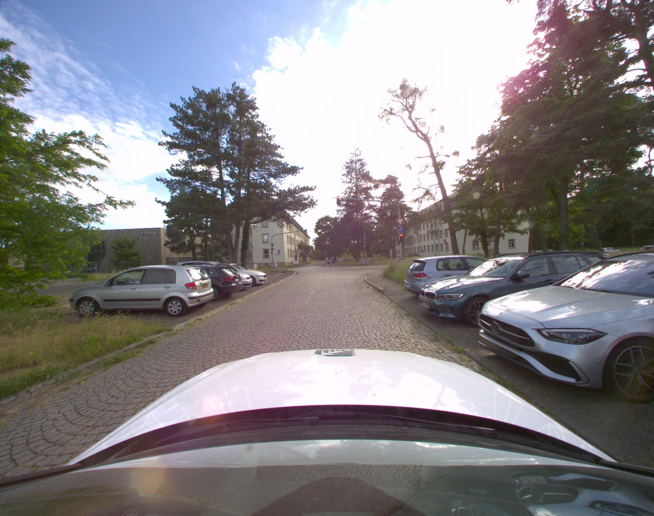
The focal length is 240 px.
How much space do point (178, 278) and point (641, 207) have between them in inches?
558

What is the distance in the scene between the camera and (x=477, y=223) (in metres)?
28.9

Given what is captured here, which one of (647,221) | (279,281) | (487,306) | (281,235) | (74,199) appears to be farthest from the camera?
(281,235)

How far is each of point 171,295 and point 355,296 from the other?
6.08 metres

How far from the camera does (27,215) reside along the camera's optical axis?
21.2 feet

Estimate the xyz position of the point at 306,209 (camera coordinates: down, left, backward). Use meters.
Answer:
(-6.08, 3.20, -31.95)

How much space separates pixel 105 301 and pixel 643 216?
57.7 feet

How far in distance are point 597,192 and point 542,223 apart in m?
16.6

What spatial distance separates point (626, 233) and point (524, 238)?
4472 cm

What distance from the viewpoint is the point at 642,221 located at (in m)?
8.57

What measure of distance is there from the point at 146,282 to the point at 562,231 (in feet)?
89.1

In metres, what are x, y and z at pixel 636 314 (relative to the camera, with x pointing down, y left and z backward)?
(0.61, -3.23, -2.59)

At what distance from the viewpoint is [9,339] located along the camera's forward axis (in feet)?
17.1

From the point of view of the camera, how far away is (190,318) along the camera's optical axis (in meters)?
7.12

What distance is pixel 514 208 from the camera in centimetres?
921

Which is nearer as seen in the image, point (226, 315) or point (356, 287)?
point (226, 315)

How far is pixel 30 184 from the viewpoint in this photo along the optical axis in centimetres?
732

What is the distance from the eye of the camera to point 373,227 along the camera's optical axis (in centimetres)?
4416

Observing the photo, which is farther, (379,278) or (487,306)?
(379,278)

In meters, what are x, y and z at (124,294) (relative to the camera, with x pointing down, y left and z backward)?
(1.08, 6.04, -7.11)

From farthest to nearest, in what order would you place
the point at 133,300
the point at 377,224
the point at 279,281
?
the point at 377,224, the point at 279,281, the point at 133,300

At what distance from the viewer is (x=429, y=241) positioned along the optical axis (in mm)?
72509

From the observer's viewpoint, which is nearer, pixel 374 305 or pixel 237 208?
pixel 374 305
